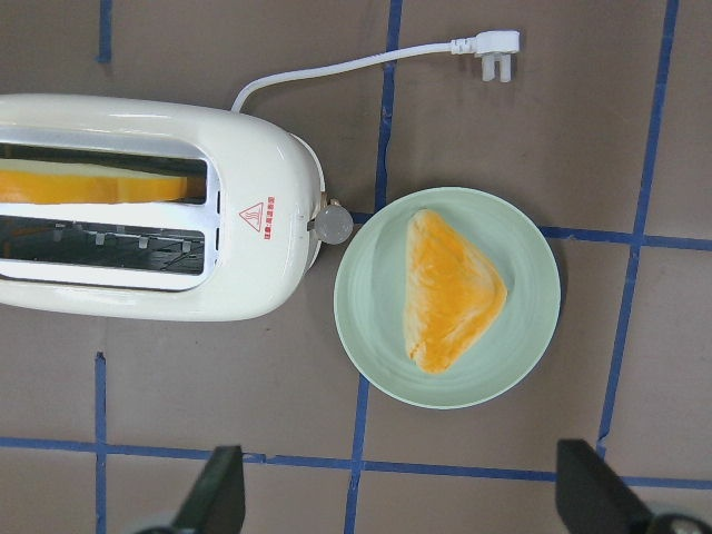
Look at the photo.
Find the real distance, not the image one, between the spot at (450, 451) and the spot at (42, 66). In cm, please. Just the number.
51
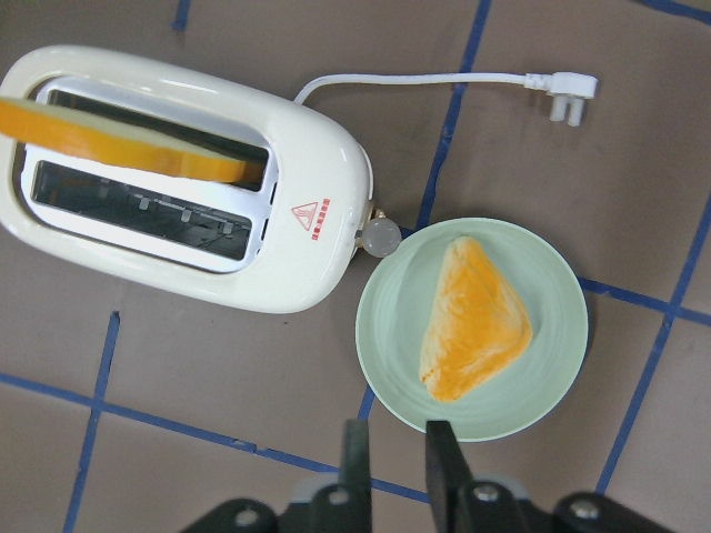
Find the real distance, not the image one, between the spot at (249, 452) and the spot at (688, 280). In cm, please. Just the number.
44
